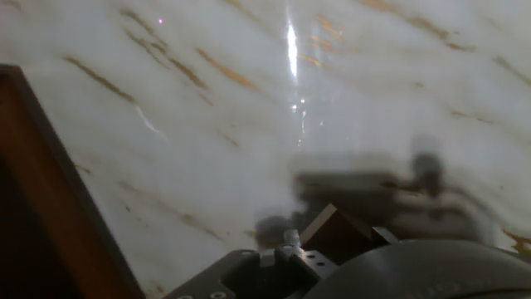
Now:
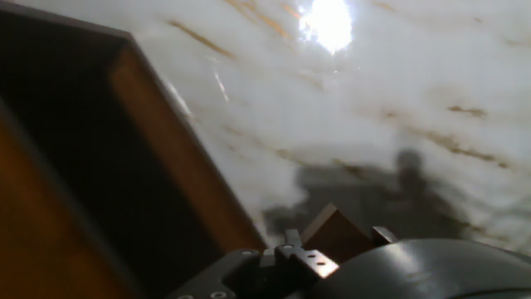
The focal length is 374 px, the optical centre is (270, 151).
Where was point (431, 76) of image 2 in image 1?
[363, 148]
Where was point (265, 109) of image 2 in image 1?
[171, 167]
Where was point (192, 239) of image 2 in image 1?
out of view
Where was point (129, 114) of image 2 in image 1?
[4, 160]
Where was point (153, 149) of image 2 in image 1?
[31, 204]
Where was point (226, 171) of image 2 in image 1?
[119, 236]
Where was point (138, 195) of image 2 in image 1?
[11, 257]
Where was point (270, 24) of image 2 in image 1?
[182, 70]
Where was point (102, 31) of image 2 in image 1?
out of view
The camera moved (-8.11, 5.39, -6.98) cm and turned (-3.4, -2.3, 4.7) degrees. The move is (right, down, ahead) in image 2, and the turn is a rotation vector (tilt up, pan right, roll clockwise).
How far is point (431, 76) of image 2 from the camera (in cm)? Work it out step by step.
Same point in image 1: (363, 148)
Lens distortion: small
Without the rotation = (363, 148) rotated by (3.4, 2.3, -4.7) degrees = (378, 117)
Shift in x = 378 − 431 = -53 px
Pixels from centre = 378 − 270 = 108 px
Depth = (focal length × move right − pixels from centre × move ahead) ÷ shift = (374 × (-8.11) − 108 × (-6.98)) ÷ (-53) = (-3033.14 − (-753.84)) ÷ (-53) = -2279.3 ÷ (-53) = 43.0 cm
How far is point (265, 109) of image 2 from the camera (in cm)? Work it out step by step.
Same point in image 1: (171, 167)
Lens distortion: small
Without the rotation = (171, 167) rotated by (3.4, 2.3, -4.7) degrees = (188, 152)
Shift in x = 188 − 265 = -77 px
Pixels from centre = 188 − 270 = -82 px
Depth = (focal length × move right − pixels from centre × move ahead) ÷ shift = (374 × (-8.11) − (-82) × (-6.98)) ÷ (-77) = (-3033.14 − 572.36) ÷ (-77) = -3605.5 ÷ (-77) = 46.8 cm
